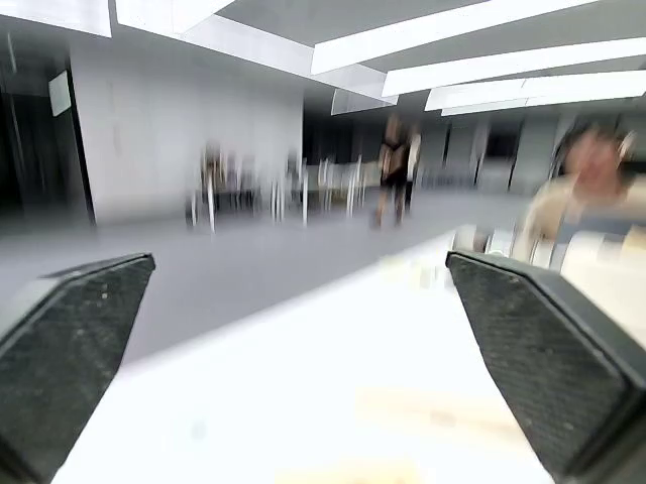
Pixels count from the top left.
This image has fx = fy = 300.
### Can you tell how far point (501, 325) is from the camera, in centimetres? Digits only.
7.8

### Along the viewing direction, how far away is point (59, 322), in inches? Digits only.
2.6

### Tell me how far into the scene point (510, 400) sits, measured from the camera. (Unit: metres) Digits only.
0.077

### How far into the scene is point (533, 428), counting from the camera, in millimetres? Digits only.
71

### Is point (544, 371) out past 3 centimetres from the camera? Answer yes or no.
Yes.

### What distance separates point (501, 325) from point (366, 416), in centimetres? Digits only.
37.3

